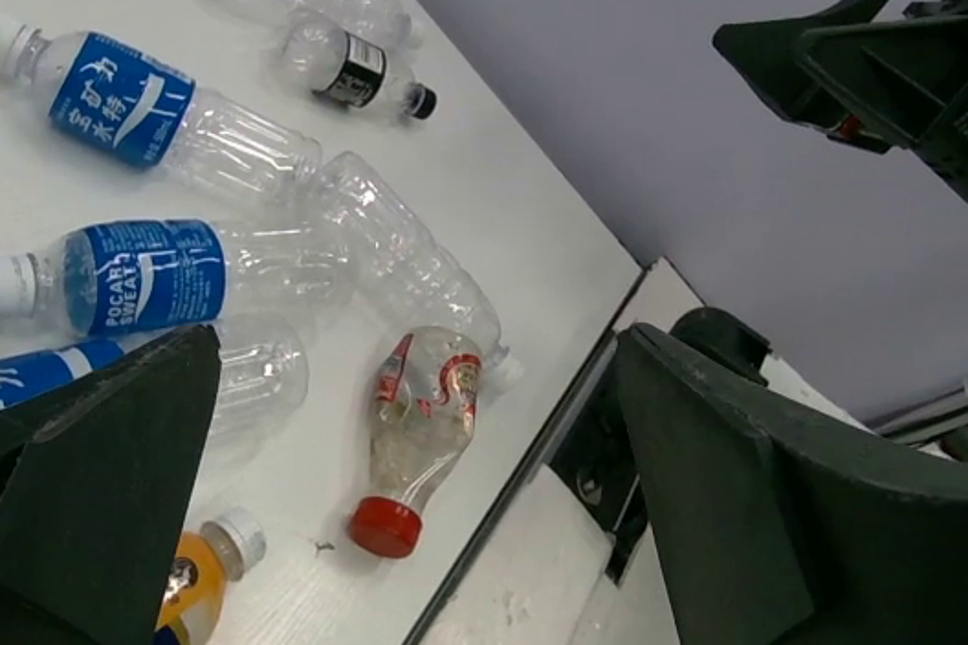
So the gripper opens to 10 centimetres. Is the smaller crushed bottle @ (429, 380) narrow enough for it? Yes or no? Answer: Yes
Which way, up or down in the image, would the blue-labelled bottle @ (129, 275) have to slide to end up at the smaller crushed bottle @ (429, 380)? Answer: down
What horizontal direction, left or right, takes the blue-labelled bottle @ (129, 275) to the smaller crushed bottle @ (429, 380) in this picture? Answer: right
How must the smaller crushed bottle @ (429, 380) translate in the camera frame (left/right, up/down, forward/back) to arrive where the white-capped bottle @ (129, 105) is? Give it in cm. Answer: 17.5 to the left, then 17.1 up, then 5.6 back
